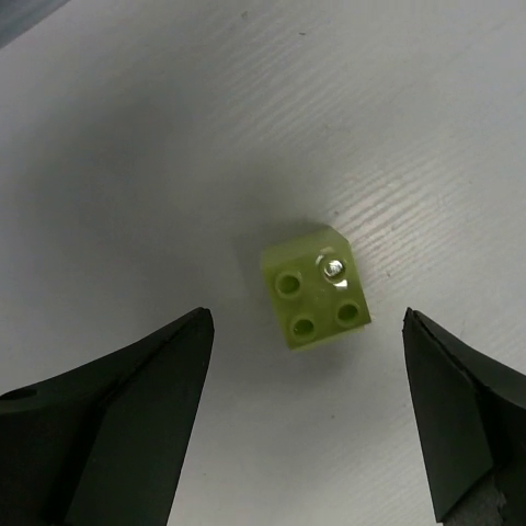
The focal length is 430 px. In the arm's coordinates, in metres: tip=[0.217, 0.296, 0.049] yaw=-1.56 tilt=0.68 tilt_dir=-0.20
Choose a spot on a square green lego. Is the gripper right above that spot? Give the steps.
Square green lego: at (313, 282)
Where the gripper would land: (306, 317)
Gap right in the picture ≈ 0.002 m
Gap up in the picture ≈ 0.013 m
Picture right, in the arm's axes = (cos(yaw), sin(yaw)) = (cos(-1.56), sin(-1.56)) = (0.011, -1.000)
Picture up, in the arm's axes = (-sin(yaw), cos(yaw)) = (1.000, 0.011)
Move = gap right × picture right + gap up × picture up = 0.002 × (0.011, -1.000) + 0.013 × (1.000, 0.011) = (0.013, -0.002) m
New position = tip + move = (0.217, 0.296) + (0.013, -0.002) = (0.230, 0.294) m
Distance to move = √(0.013² + (-0.002)²) = 0.013 m
Lined up (within 0.02 m)? 0.013 < 0.02, so yes
